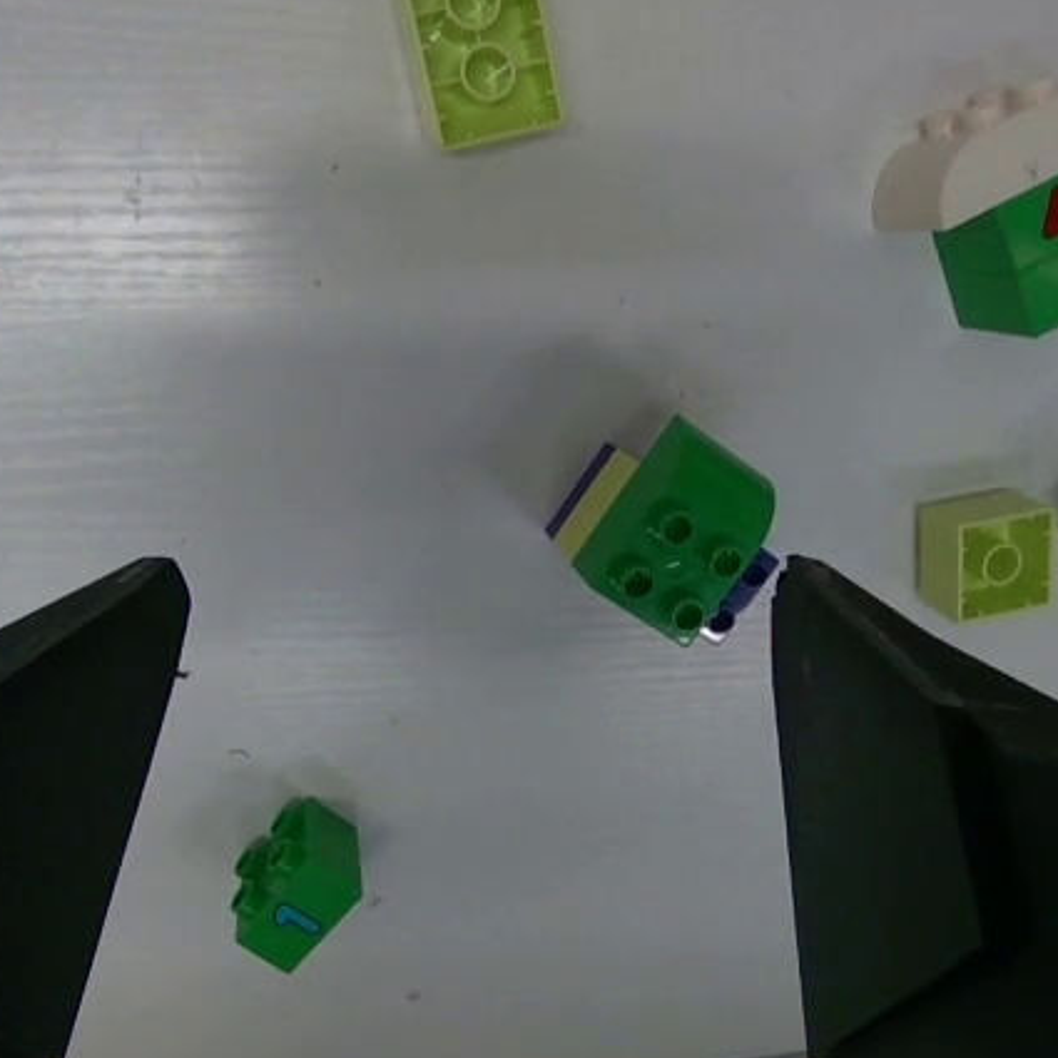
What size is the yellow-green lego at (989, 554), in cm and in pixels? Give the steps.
Actual size ≈ 3.7 cm
Edge pixels: (920, 557), (1052, 552)
Size in the image = √((1052 − 920)² + (557 − 552)²) = 132 px
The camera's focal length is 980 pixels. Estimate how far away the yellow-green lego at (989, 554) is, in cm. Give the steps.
Distance from the camera = focal length × actual size / size in the image = 980 × 3.7 / 132 = 27.5 cm
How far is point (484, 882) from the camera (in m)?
0.306
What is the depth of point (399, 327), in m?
0.260
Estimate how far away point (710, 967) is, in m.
0.329
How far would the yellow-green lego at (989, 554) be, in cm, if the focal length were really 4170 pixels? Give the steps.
Distance from the camera = focal length × actual size / size in the image = 4170 × 3.7 / 132 = 116.9 cm
